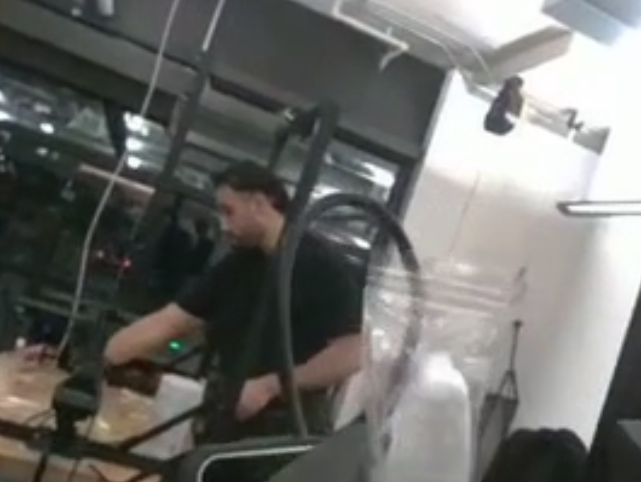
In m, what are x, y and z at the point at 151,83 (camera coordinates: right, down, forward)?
(-0.986, -0.927, 4.942)

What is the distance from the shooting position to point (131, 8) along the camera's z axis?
494.4 centimetres

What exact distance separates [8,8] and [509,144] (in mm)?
3021

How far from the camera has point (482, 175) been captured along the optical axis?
496.0 centimetres

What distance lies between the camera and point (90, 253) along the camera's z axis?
15.556 ft

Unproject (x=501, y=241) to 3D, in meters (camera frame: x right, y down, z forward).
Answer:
(1.155, 0.000, 4.893)

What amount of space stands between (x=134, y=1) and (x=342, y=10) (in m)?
1.228

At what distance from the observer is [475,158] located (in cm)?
497.6

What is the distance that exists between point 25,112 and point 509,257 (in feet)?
9.736

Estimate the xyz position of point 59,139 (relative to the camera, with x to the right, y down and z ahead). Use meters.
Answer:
(-1.478, -0.572, 4.808)

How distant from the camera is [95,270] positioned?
15.390 ft

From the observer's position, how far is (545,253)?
4.845 metres

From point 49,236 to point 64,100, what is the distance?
795mm

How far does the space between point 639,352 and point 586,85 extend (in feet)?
13.809

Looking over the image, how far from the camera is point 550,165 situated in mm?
4907

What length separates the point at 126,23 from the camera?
194.38 inches

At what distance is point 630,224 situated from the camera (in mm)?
4636

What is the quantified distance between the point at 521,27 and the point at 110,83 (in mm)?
2419
